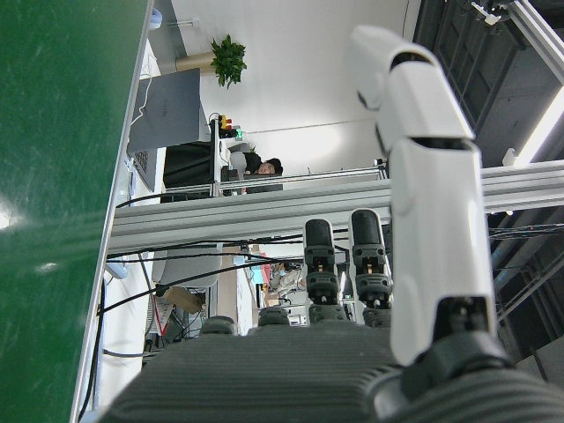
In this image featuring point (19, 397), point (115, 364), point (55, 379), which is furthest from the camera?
point (115, 364)

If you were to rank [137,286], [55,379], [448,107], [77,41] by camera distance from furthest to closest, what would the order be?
[137,286] > [77,41] > [55,379] > [448,107]

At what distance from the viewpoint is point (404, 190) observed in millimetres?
110

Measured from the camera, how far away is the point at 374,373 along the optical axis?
106mm

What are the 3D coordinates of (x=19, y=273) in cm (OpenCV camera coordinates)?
(-17.1, 3.8, 26.5)

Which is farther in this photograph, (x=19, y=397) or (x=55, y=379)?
(x=55, y=379)

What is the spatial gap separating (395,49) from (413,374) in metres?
0.092

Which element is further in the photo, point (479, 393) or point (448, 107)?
point (448, 107)

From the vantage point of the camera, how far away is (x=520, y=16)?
818 mm

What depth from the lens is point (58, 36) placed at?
34.6cm

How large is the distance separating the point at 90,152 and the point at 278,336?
0.334 m

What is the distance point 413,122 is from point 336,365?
69 mm

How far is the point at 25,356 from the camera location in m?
0.264

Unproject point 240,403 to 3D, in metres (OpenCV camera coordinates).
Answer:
(-0.010, 0.043, 0.094)

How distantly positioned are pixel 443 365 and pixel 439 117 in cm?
6.4

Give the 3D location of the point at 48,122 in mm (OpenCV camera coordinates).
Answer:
(-182, -72, 316)

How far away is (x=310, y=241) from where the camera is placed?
0.250 meters

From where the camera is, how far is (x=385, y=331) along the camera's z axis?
0.132 metres

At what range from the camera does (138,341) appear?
3.774ft

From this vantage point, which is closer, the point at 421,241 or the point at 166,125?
the point at 421,241

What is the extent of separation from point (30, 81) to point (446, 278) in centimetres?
31.9

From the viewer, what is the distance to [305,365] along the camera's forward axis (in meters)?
0.108

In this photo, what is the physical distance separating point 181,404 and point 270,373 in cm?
2.3
